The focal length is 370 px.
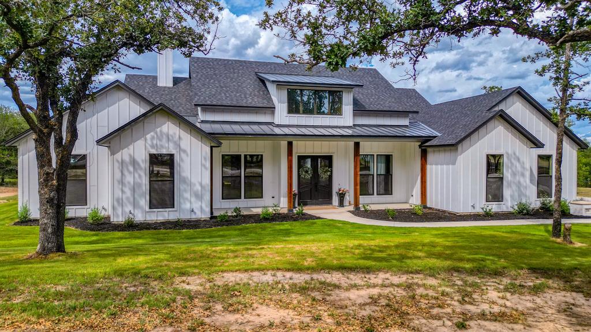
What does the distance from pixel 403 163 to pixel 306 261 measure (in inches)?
466

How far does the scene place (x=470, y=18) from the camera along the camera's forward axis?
586 cm

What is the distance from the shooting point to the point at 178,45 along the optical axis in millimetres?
8266

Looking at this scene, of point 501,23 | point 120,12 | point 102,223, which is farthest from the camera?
point 102,223

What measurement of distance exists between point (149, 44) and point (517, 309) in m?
8.37

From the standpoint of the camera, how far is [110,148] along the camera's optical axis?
1212 centimetres

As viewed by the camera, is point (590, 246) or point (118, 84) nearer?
point (590, 246)

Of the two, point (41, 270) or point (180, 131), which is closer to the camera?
point (41, 270)

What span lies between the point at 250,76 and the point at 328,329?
15.7 m

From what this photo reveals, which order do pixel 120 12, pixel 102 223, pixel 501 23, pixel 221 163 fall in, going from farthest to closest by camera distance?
1. pixel 221 163
2. pixel 102 223
3. pixel 120 12
4. pixel 501 23

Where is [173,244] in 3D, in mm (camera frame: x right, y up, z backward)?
(-3079, -1987, -9258)

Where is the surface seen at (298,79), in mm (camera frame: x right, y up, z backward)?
(143, 3883, -16516)

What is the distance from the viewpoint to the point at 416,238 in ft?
32.4

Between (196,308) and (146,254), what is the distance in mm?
3390

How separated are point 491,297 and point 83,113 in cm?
1403

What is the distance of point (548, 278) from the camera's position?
6.65 metres

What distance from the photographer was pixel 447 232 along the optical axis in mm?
11250

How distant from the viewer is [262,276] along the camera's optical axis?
631 cm

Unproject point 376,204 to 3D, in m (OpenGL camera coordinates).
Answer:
(3.83, -1.84, -17.33)

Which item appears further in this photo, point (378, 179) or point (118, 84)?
point (378, 179)

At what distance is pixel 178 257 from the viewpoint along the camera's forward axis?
7.49m

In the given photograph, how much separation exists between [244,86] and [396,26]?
1239 cm

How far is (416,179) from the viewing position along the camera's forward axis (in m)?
17.4
